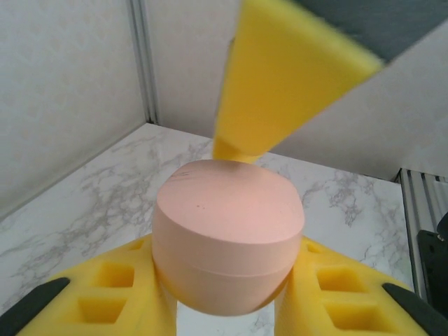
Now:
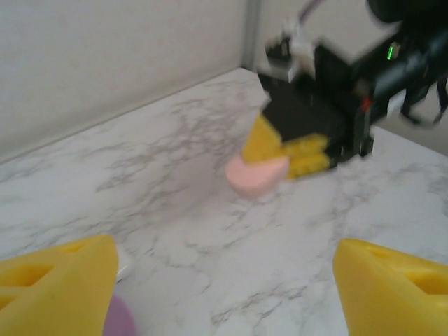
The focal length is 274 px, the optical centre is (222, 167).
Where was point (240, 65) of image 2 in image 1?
[146, 119]
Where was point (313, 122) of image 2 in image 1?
hidden
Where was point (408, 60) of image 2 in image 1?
hidden
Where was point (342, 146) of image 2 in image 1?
moved
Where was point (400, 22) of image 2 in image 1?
moved
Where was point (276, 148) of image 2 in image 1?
hidden
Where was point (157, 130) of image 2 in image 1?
[69, 213]
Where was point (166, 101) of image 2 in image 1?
[74, 176]
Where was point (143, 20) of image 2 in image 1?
[28, 104]
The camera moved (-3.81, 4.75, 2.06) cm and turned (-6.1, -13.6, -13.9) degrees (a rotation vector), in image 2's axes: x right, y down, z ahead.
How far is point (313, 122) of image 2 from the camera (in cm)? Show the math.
Same point in image 1: hidden, so can't triangulate
Depth by eye ~ 20.0 cm
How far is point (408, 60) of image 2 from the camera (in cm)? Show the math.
Same point in image 1: hidden, so can't triangulate
Depth by eye ~ 20.2 cm
